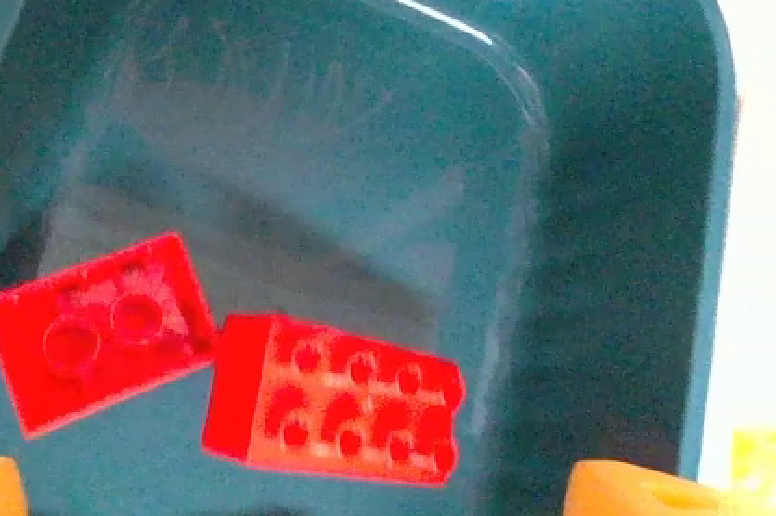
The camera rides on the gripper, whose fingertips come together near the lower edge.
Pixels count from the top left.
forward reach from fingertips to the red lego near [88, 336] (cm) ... 7
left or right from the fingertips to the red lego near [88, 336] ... left
